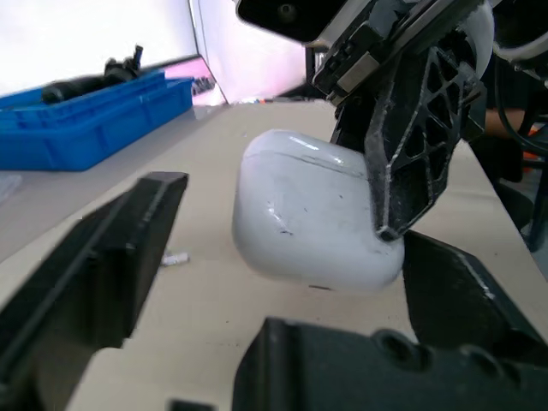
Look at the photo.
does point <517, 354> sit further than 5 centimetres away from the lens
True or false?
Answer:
true
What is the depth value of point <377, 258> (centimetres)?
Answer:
8.6 centimetres
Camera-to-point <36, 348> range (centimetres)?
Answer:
4.9 centimetres
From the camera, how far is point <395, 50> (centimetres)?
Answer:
11.0 centimetres
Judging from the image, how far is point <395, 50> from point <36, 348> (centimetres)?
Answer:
12.0 centimetres
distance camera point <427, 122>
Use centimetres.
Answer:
9.6 centimetres
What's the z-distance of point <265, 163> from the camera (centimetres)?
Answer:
9.1 centimetres
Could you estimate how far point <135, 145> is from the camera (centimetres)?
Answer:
52.3 centimetres
